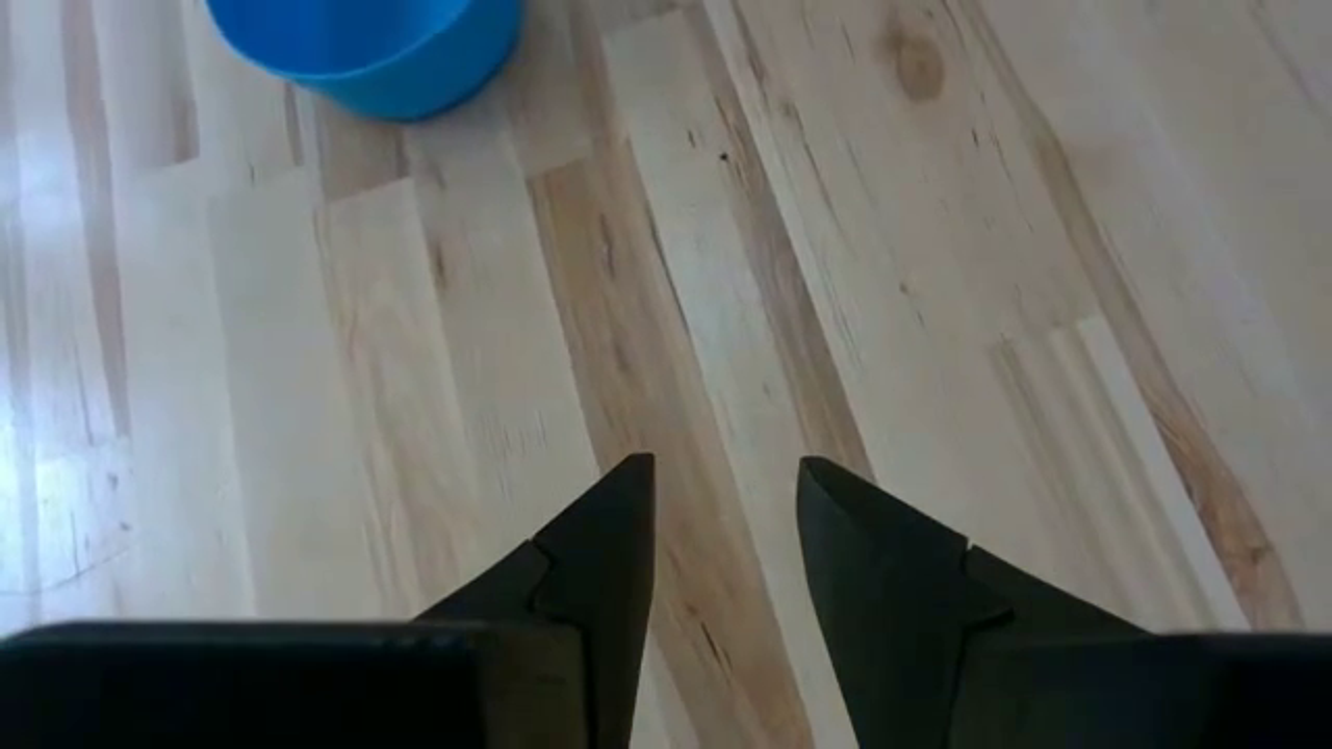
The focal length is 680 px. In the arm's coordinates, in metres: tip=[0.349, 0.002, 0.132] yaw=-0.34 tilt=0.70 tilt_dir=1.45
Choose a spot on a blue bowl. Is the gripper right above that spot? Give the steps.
Blue bowl: at (386, 71)
Where the gripper would land: (771, 556)
Offset right in the image ~ -0.121 m
Offset up in the image ~ 0.161 m
Image right, in the arm's axes = (cos(yaw), sin(yaw)) = (cos(-0.34), sin(-0.34)) = (0.943, -0.333)
Image up, in the arm's axes = (-sin(yaw), cos(yaw)) = (0.333, 0.943)
Move = offset right * image right + offset up * image up = -0.121 * (0.943, -0.333) + 0.161 * (0.333, 0.943) = (-0.060, 0.192) m
Target = tip + move = (0.349, 0.002) + (-0.060, 0.192) = (0.289, 0.194) m
Distance to move = sqrt((-0.060)**2 + 0.192**2) = 0.201 m
Lined up (within 0.02 m)? 0.201 >= 0.02, so no
